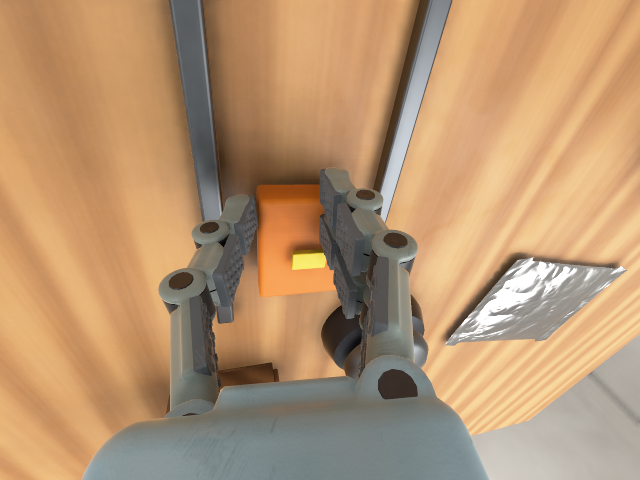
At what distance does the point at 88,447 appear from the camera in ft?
0.98

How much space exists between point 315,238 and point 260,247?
31 millimetres

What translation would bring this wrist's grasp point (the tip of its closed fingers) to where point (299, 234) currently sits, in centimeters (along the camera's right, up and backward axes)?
(0.4, -0.8, -1.5)

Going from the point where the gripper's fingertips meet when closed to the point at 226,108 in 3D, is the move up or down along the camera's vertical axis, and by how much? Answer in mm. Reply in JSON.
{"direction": "up", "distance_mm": 52}

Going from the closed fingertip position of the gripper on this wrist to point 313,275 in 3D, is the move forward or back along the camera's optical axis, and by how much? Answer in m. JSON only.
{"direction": "forward", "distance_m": 0.038}

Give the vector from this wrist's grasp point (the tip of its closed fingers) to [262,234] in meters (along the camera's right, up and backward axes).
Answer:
(-0.015, -0.008, -0.010)

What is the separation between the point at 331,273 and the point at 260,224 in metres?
0.06

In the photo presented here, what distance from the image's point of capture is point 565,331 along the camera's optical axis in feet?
1.36

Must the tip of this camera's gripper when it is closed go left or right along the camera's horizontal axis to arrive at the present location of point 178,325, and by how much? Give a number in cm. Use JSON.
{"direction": "left", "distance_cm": 2.7}

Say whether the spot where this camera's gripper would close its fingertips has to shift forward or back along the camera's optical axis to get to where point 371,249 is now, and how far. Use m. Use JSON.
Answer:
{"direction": "back", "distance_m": 0.048}

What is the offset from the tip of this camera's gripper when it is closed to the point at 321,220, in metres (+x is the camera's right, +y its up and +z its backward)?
(0.017, -0.001, -0.008)

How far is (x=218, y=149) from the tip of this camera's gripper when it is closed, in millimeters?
51

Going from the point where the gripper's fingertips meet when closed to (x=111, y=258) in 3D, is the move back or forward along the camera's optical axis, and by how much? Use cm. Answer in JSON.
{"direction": "forward", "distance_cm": 2.9}

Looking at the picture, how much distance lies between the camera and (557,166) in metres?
0.21

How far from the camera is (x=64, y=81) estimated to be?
11.9 centimetres

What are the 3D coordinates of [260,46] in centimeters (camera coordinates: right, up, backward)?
(-2.6, 8.5, -12.7)

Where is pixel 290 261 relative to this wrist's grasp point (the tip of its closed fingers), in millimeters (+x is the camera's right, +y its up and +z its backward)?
(-2, -24, -26)

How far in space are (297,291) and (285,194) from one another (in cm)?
6.9

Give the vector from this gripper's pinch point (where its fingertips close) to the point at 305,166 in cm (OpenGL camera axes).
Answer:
(0.7, 3.1, -2.2)

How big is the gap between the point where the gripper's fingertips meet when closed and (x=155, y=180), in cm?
7.4
